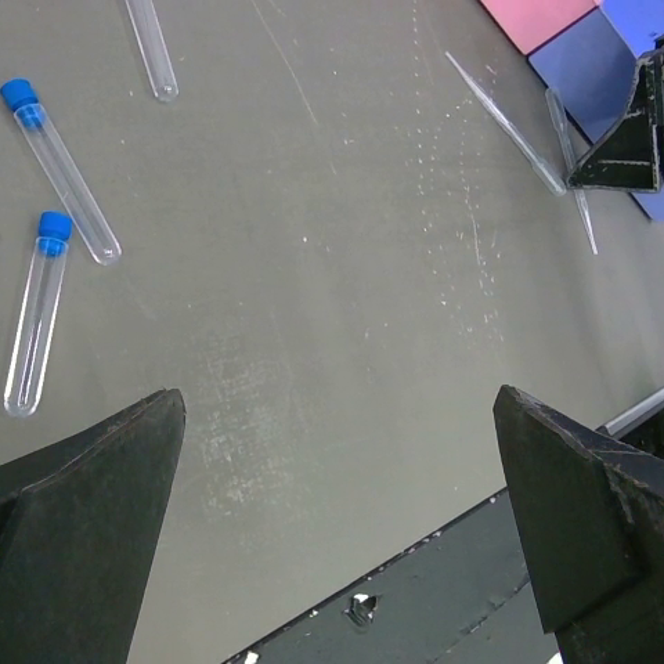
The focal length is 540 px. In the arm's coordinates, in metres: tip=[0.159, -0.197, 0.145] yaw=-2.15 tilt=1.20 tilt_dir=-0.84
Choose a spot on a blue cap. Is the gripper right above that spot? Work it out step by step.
Blue cap: pixel (54, 228)
Spot straight below the gripper: (184, 430)
Offset right in the image ≈ -0.067 m
Offset up in the image ≈ 0.083 m
Image right, in the arm's axes = (cos(yaw), sin(yaw)) = (cos(-2.15), sin(-2.15)) = (-0.547, -0.837)
Image up, in the arm's axes = (-sin(yaw), cos(yaw)) = (0.837, -0.547)
Move = offset right * image right + offset up * image up = -0.067 * (-0.547, -0.837) + 0.083 * (0.837, -0.547) = (0.106, 0.011) m
Target = tip + move = (0.159, -0.197) + (0.106, 0.011) = (0.265, -0.186) m
Length of the move = sqrt(0.106^2 + 0.011^2) = 0.107 m
Lined up (within 0.02 m)? 0.107 >= 0.02, so no
